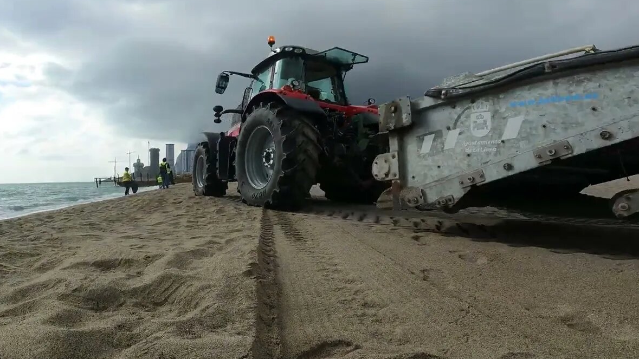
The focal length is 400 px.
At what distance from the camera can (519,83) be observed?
263 centimetres

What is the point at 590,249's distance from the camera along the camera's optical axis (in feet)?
8.30

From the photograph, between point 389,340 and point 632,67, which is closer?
point 389,340

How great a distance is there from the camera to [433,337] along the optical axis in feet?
4.35

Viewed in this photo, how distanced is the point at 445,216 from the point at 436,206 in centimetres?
117

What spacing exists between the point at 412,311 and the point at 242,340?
2.24 feet

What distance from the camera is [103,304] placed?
167cm

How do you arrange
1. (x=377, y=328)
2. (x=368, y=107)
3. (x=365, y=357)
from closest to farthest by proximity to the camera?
(x=365, y=357), (x=377, y=328), (x=368, y=107)

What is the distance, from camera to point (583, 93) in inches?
92.4

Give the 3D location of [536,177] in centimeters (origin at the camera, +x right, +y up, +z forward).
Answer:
(178, 2, 324)

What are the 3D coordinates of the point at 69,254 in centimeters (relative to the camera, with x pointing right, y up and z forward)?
(-165, -50, 265)

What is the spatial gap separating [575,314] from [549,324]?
0.15m

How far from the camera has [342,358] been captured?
45.8 inches

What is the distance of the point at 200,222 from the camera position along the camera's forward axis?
13.3 ft

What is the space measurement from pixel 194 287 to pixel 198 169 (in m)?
6.91

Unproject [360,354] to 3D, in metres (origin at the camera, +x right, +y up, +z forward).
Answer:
(0.12, -0.52, 1.17)

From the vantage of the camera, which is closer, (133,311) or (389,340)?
(389,340)

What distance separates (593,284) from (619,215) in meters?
0.67

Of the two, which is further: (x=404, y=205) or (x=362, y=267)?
(x=404, y=205)

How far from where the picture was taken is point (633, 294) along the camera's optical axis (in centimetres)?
166

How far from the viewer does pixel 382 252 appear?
2549 millimetres

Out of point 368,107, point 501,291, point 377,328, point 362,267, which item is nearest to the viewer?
point 377,328

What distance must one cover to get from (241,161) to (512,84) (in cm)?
369
